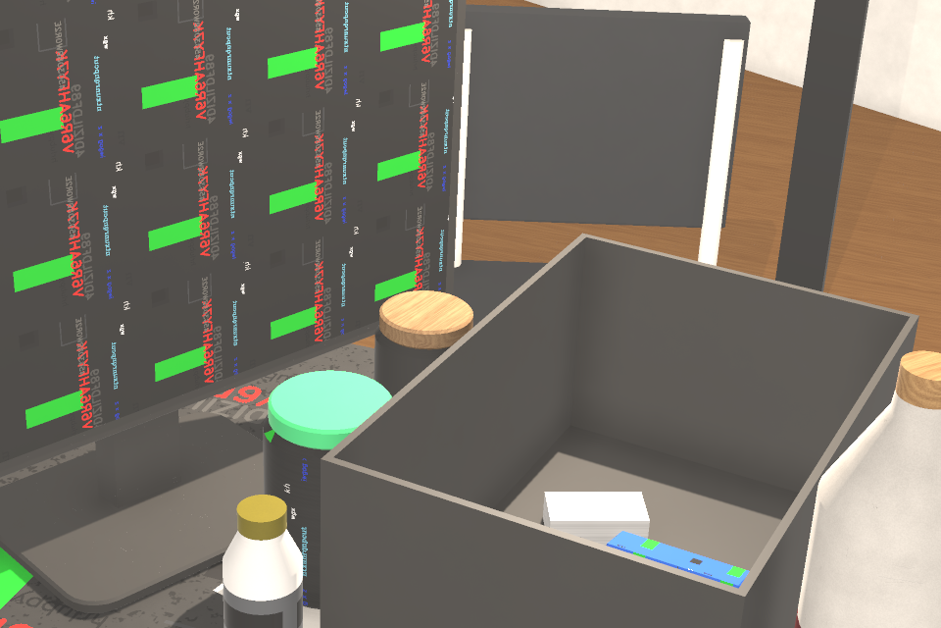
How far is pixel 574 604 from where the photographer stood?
0.923 m

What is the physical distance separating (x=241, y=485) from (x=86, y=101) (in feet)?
1.080

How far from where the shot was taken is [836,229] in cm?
379.7

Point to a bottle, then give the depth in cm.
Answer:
(263, 568), 99.6 cm

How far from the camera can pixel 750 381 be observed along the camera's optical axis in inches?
49.20

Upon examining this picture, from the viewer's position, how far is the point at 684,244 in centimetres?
368.2

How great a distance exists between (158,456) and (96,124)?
0.271 metres

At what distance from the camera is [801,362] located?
1.224 metres

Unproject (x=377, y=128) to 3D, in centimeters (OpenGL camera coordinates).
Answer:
(-6.8, 13.7, -122.5)

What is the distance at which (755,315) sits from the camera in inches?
48.27

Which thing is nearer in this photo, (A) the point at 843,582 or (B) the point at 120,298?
(A) the point at 843,582

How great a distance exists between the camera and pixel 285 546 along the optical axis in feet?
3.295

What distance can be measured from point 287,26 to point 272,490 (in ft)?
1.032

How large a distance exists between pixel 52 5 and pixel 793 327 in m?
0.569

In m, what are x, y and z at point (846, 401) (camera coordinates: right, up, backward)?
(0.276, -0.064, -1.219)

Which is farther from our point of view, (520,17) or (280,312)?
(520,17)

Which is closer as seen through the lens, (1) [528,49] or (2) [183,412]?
(2) [183,412]

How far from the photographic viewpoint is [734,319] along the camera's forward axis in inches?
48.64
